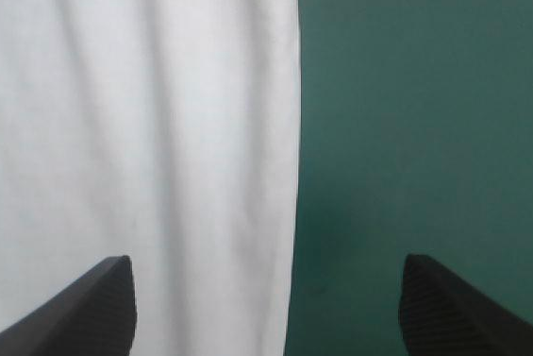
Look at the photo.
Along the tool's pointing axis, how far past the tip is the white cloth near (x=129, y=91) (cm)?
11 centimeters
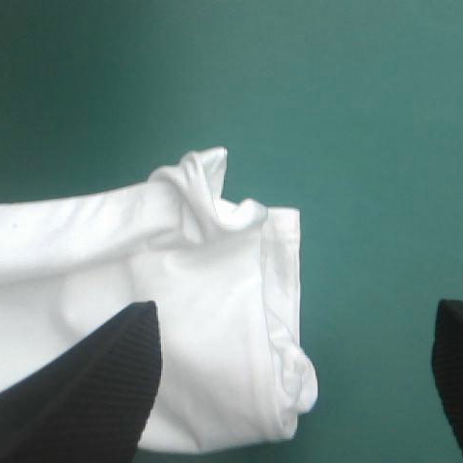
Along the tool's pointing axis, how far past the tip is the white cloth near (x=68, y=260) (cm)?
13 centimeters
